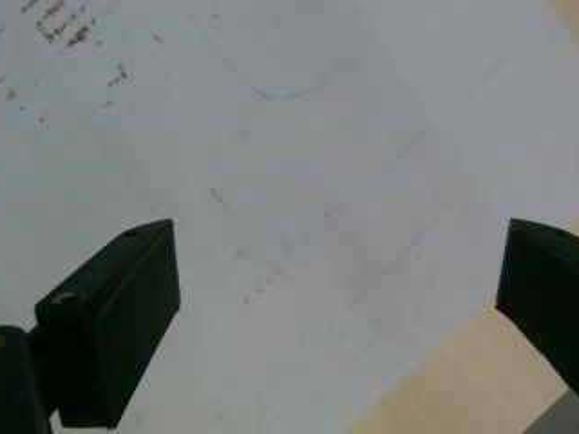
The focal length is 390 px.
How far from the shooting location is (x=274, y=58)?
0.258 m

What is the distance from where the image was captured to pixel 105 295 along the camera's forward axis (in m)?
0.069

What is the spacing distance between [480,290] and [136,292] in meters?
0.266

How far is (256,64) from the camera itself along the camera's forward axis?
25.7cm

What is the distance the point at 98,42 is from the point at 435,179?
0.237 metres

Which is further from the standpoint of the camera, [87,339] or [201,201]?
[201,201]

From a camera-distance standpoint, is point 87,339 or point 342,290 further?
point 342,290

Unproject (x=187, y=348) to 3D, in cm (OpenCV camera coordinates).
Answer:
(-6.8, 8.7, 26.4)

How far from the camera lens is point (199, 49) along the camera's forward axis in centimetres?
25.3

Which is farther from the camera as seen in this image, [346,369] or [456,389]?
[456,389]

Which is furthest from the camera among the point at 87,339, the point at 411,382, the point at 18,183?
the point at 411,382

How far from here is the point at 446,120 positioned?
0.271 m

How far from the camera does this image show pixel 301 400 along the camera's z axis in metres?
0.273

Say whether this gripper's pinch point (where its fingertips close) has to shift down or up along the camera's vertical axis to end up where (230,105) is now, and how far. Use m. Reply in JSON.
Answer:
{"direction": "up", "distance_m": 0.079}

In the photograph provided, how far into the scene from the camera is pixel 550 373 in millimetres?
308

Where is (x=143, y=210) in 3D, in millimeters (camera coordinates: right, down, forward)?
(-94, -4, 256)

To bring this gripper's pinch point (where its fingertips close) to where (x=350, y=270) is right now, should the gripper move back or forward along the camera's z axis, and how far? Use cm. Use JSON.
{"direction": "forward", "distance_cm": 15.8}

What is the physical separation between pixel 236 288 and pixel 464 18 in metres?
0.244

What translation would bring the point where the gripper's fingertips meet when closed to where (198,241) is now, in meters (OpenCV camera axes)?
(-0.072, 0.010, 0.148)

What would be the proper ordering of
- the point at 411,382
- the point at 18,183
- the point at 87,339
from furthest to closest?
the point at 411,382
the point at 18,183
the point at 87,339

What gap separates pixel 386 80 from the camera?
0.265 m

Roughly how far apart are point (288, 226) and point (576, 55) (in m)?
0.247

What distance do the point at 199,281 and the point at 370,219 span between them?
0.399ft

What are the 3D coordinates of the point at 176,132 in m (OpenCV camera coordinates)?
(-0.072, -0.054, 0.255)

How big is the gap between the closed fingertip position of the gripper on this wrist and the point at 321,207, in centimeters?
15.5

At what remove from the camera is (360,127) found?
10.45 inches

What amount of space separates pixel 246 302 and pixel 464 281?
0.155m
